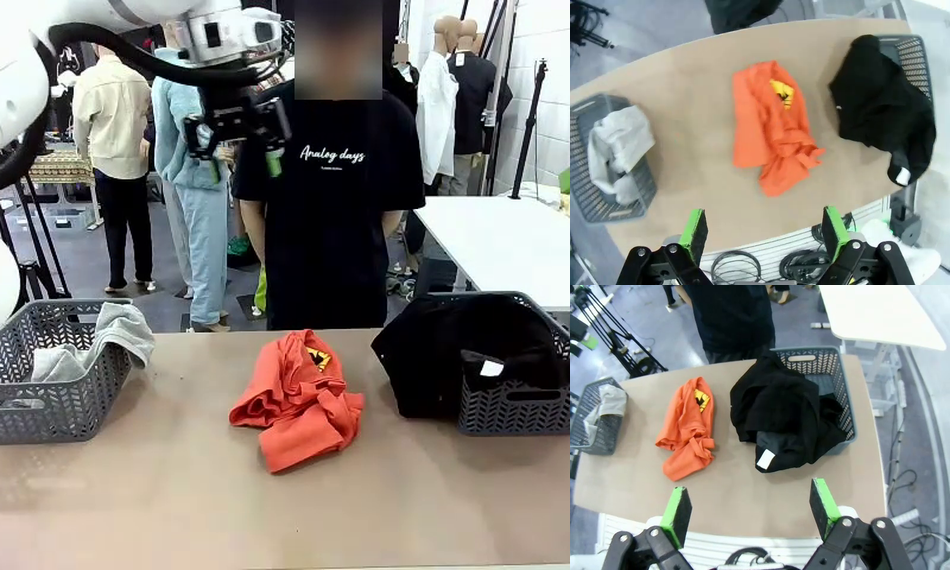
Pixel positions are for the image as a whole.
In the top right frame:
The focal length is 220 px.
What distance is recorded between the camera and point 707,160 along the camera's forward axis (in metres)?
0.55

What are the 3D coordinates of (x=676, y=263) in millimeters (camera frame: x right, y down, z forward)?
(-38, 56, 85)

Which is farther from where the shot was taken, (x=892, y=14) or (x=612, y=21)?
(x=892, y=14)

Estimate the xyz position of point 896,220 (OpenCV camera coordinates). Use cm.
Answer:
(116.3, 65.2, 148.2)

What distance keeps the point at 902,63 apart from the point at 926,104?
0.26 metres

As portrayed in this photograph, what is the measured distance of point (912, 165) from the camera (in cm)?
44.2

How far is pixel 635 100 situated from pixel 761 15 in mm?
688

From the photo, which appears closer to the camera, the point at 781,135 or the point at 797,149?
the point at 781,135

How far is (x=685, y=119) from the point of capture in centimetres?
51.9

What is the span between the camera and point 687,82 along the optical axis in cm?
50.2

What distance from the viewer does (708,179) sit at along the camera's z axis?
55.7 centimetres

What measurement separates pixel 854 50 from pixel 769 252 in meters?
0.78

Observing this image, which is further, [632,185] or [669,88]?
[669,88]

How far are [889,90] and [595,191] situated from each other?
820 mm

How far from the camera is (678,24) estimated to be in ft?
3.99

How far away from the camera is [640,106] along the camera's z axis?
0.49 m

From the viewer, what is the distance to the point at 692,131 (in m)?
0.53
